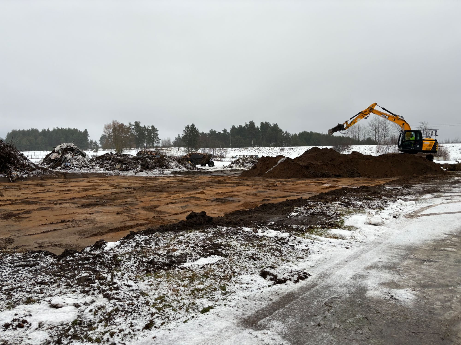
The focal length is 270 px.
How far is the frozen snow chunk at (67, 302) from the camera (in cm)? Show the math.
Endpoints: (49, 302), (78, 301)
Real span ≈ 24.3 cm
Apparent span = √((78 − 49)² + (302 − 301)²) = 29 px
Distance from the camera = focal length × real span / apparent span = 270 × 24.3 / 29 = 226.2 cm
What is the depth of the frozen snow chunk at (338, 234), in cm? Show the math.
Endpoints: (328, 231), (351, 234)
Real span ≈ 38.1 cm
Apparent span = √((351 − 328)² + (234 − 231)²) = 23 px
Distance from the camera = focal length × real span / apparent span = 270 × 38.1 / 23 = 447.3 cm
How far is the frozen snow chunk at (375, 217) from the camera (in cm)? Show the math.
Endpoints: (365, 219), (382, 219)
Real span ≈ 31.7 cm
Apparent span = 382 − 365 = 17 px
Distance from the camera = focal length × real span / apparent span = 270 × 31.7 / 17 = 503.5 cm
